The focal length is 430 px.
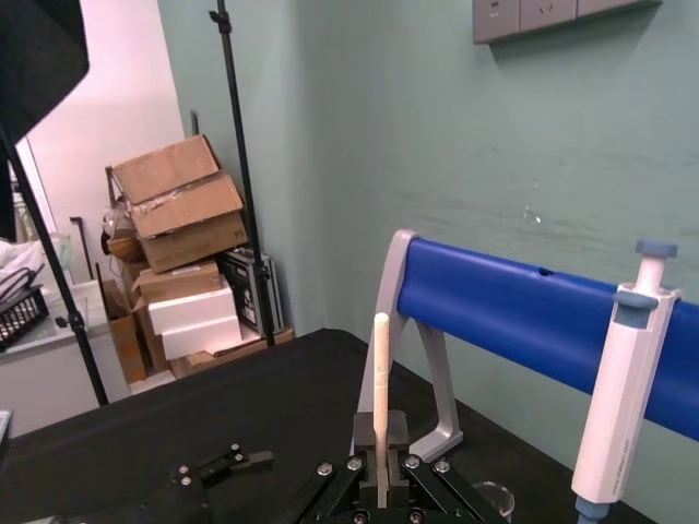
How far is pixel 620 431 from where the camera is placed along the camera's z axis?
0.226 meters

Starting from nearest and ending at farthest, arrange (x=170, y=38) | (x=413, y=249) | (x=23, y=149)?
1. (x=413, y=249)
2. (x=23, y=149)
3. (x=170, y=38)

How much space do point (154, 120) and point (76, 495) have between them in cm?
227.2

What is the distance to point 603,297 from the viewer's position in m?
0.257

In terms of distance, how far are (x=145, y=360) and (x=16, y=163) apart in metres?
1.389

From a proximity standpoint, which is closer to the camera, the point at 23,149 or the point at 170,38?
the point at 23,149

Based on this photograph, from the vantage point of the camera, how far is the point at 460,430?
538mm

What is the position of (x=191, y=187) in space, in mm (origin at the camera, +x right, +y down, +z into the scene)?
(-623, -315, 1650)

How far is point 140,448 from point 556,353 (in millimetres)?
509

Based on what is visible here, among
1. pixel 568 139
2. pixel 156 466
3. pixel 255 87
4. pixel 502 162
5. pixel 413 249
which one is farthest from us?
pixel 255 87

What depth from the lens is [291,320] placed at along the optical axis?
1.746 meters

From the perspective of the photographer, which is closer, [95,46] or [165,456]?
[165,456]

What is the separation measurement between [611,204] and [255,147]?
129.3cm

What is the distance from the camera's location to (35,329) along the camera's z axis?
1.062 meters

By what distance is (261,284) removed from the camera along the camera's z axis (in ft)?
3.605

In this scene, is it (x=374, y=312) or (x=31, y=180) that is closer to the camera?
(x=374, y=312)

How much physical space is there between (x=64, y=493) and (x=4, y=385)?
0.698 m

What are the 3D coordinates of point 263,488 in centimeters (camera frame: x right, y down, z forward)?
(-9.9, 24.1, 46.9)

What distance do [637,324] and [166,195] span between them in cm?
165.9

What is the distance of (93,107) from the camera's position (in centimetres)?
216.1

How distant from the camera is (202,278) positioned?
1667 mm

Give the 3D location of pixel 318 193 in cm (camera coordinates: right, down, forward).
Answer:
(-10.8, -22.9, 131.2)

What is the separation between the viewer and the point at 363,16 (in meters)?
0.957
